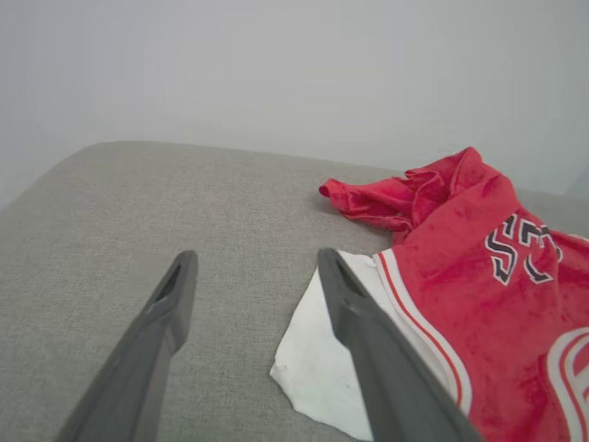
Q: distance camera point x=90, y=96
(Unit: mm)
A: roughly 504 mm
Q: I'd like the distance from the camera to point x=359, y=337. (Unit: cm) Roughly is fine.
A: roughly 8 cm
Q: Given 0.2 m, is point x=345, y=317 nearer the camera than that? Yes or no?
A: yes
